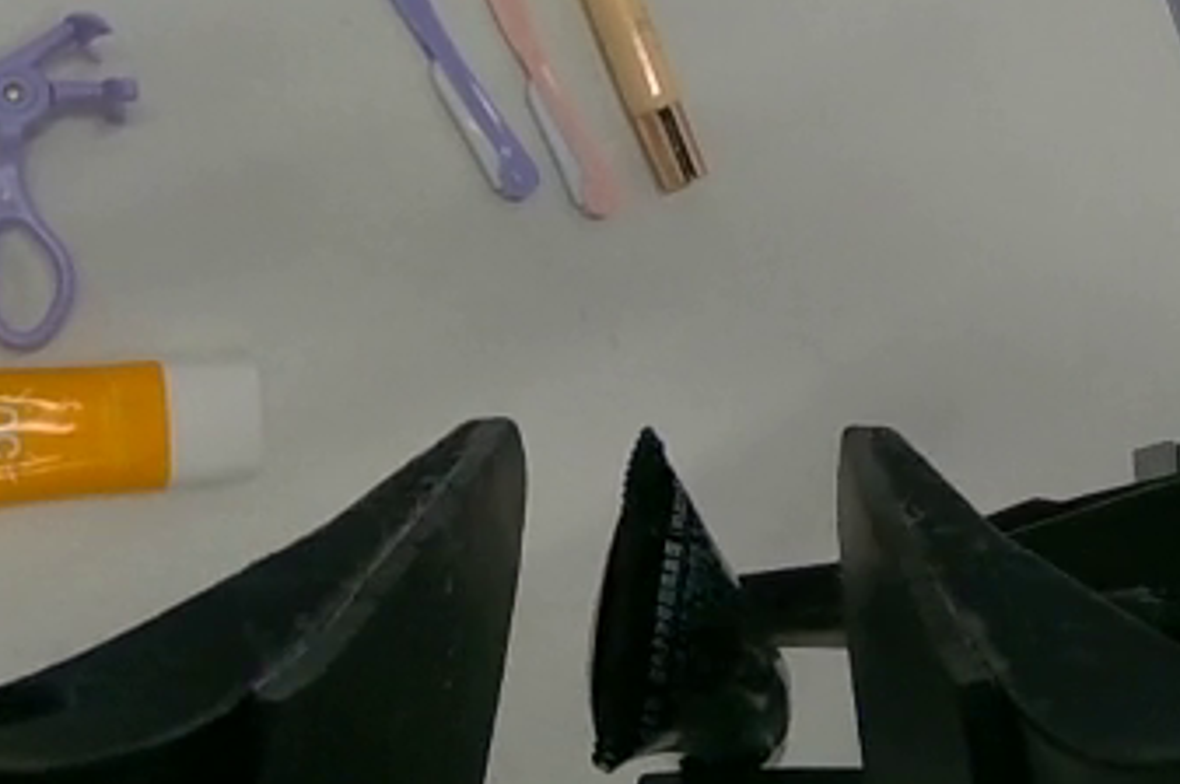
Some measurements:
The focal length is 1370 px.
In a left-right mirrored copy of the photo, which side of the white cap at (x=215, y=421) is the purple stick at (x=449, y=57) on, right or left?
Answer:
left
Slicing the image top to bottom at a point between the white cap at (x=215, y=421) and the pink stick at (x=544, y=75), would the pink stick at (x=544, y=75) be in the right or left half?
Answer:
right
